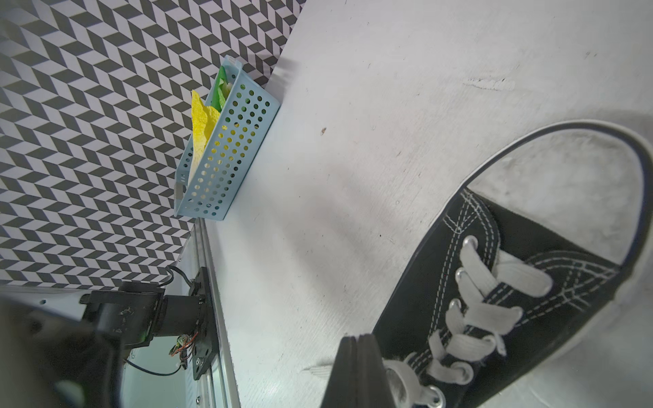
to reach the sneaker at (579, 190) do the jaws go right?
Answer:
yes
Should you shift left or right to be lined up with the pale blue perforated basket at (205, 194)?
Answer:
left
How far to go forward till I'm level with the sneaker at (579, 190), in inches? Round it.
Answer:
2
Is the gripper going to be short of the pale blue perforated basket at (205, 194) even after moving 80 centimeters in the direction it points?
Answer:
no
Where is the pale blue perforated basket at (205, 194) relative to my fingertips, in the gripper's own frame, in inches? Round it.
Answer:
10 to the left, then 3 down, then 13 forward
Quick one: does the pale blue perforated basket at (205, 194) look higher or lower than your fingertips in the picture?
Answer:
higher
